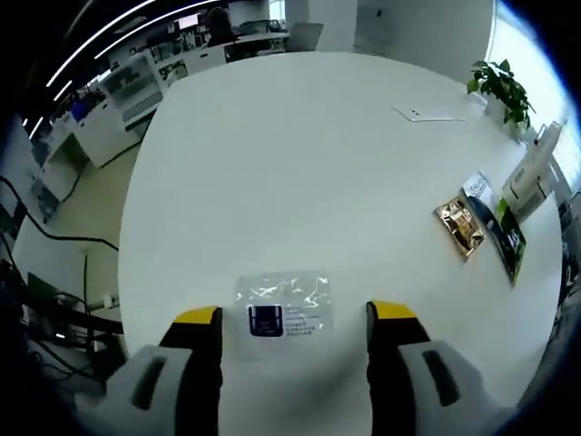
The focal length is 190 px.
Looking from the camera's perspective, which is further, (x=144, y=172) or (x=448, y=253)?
(x=144, y=172)

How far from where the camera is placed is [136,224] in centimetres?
15.8

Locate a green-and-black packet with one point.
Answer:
(508, 238)

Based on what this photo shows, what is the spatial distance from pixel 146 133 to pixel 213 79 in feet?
0.842

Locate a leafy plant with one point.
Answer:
[502, 88]

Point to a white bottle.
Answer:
[530,174]

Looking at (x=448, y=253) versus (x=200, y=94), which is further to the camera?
(x=200, y=94)

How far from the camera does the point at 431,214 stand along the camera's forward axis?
158 millimetres

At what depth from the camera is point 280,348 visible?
10.7 centimetres

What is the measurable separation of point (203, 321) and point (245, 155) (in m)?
0.171

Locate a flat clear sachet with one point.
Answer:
(283, 305)

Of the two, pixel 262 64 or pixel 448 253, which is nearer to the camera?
pixel 448 253

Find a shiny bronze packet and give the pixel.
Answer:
(459,227)

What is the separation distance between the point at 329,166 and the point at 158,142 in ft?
0.893

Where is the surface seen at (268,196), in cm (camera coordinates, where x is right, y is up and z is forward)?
(-2.3, 1.9, 17.1)

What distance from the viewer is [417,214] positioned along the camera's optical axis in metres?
0.158

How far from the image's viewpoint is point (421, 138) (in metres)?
0.227

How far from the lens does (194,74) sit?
0.464 metres

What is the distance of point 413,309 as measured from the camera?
115mm

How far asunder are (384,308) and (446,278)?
3.52 inches

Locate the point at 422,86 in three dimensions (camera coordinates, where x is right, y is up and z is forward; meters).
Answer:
(0.419, 0.428, 0.404)

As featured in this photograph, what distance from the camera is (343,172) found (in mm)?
185

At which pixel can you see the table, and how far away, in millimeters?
[300,163], 191 millimeters
